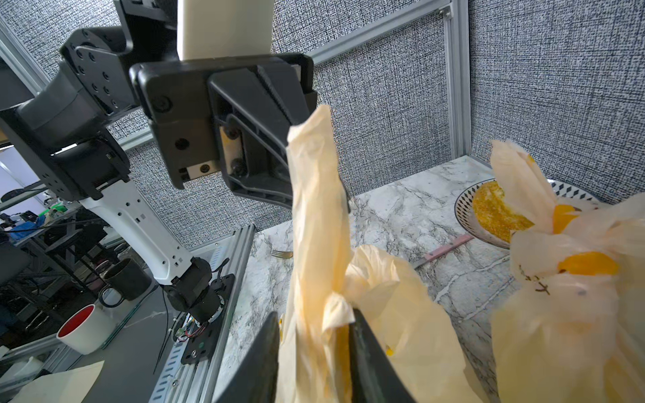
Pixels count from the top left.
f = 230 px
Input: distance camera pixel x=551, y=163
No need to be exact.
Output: Approx. 48 cm.
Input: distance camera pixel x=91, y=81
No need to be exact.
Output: Approx. 22 cm.
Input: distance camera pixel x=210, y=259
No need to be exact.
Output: Approx. 75 cm.
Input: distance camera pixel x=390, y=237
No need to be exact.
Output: Approx. 54 cm.
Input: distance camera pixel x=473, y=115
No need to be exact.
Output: Approx. 67 cm.
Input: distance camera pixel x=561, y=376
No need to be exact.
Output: Approx. 14 cm.
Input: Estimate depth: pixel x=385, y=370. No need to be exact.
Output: Approx. 6 cm.
